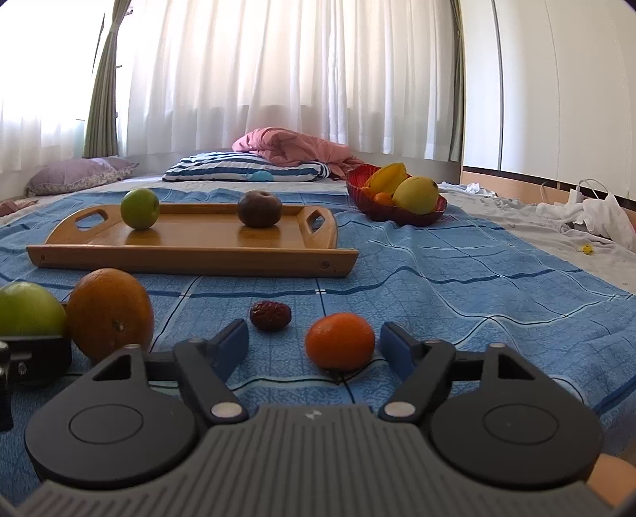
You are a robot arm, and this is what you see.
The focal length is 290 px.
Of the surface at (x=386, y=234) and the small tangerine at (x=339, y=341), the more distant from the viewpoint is the surface at (x=386, y=234).
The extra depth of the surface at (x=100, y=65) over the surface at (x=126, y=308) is 99.8cm.
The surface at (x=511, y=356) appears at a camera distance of 7.2cm.
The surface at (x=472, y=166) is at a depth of 146.1cm.
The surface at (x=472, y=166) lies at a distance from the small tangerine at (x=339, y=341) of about 167.9cm.
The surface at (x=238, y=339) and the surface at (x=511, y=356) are 10.3cm apart.
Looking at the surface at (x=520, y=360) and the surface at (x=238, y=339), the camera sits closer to the surface at (x=520, y=360).
